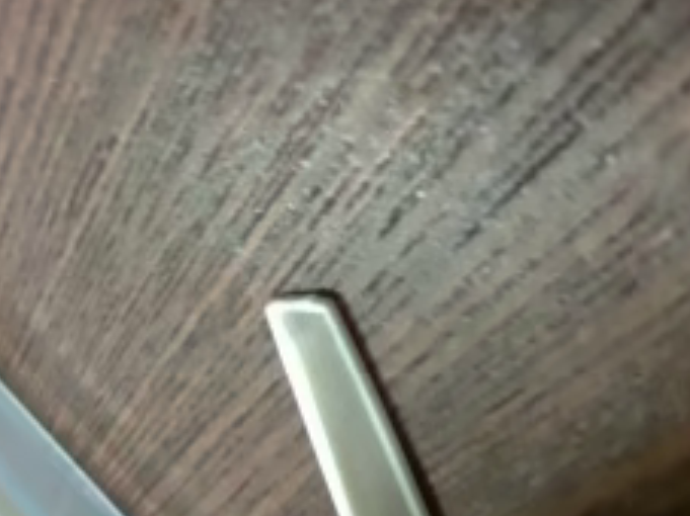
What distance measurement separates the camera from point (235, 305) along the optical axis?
90mm

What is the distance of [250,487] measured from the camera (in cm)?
10.3

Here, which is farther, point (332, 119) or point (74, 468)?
point (74, 468)

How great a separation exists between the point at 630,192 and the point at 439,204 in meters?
0.01

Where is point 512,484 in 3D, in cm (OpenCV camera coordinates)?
(1.4, 1.9, 8.1)

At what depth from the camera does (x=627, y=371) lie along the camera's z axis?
0.07 meters

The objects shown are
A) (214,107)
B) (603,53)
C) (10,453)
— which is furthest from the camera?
(10,453)

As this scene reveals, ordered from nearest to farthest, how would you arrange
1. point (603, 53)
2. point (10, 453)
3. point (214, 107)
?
1. point (603, 53)
2. point (214, 107)
3. point (10, 453)

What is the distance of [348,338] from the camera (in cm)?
8.3

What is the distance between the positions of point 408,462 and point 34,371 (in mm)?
51

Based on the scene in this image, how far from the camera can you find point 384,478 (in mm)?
88

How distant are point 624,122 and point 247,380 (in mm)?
48

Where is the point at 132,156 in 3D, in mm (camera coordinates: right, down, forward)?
(-18, -9, 88)

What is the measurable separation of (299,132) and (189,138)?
12 millimetres

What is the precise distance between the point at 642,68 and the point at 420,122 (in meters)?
0.02

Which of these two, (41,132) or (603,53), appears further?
(41,132)

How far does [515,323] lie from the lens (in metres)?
0.07

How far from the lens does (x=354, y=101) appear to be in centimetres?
7.1

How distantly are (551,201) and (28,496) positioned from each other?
0.268 feet

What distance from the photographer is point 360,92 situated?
0.07 m

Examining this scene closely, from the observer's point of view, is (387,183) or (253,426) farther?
(253,426)

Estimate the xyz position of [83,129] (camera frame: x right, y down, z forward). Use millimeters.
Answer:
(-23, -11, 90)

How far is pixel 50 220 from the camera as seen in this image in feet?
0.33
